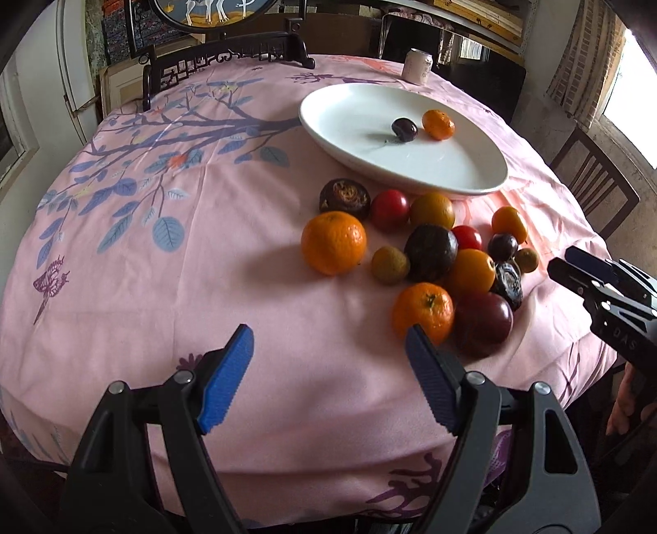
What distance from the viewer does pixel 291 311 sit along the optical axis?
14.8cm

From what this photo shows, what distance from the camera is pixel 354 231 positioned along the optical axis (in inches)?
5.88

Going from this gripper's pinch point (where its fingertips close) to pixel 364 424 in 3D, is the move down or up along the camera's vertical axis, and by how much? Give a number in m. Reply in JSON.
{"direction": "down", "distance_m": 0.036}

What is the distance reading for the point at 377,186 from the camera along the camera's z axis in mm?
218

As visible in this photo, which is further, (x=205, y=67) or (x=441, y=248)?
(x=205, y=67)

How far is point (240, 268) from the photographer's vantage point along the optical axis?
16.2 cm

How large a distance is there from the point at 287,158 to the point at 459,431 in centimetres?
24.6

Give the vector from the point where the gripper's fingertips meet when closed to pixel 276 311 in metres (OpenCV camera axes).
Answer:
(-0.031, -0.004, 0.017)

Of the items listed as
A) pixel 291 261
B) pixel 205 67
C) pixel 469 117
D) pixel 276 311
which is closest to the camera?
pixel 276 311

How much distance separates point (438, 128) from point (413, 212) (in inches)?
6.76

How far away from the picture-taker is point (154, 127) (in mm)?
279

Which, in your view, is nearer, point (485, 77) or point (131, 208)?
point (131, 208)

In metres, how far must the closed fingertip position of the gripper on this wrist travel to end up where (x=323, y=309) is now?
0.02

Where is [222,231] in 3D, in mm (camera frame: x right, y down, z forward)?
(-80, -22, 177)

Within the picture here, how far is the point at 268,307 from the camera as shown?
148 millimetres

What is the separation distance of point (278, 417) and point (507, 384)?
0.468 ft

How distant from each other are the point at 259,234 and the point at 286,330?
2.97 inches

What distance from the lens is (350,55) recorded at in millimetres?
920

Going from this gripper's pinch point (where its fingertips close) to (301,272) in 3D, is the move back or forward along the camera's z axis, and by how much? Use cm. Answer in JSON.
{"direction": "forward", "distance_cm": 3.4}

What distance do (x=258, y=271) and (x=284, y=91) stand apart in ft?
1.05

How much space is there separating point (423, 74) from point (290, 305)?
1.981ft

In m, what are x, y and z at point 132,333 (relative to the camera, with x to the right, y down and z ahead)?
(-0.128, 0.048, 0.123)

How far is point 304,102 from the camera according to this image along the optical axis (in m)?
0.24

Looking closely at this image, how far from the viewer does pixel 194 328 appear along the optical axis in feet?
0.44

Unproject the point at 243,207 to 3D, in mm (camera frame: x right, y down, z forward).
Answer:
(-68, -43, 192)

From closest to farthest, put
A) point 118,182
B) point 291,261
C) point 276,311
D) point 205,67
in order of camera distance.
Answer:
point 276,311
point 291,261
point 118,182
point 205,67

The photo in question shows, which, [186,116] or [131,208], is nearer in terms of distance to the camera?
[131,208]
